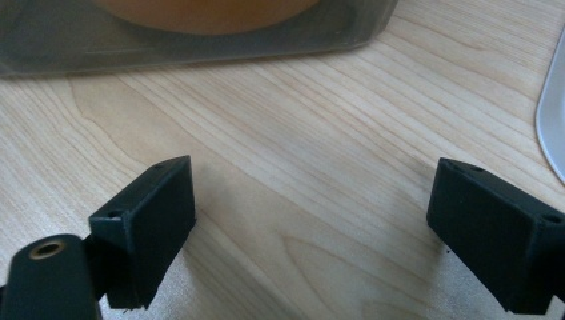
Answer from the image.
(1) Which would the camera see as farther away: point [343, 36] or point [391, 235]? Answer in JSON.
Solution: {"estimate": "point [343, 36]"}
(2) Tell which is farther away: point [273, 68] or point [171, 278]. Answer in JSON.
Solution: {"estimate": "point [273, 68]"}
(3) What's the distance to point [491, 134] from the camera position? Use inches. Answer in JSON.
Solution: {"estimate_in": 4.5}
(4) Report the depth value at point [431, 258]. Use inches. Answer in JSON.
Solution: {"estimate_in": 3.7}
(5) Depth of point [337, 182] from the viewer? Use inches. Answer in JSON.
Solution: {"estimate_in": 4.2}
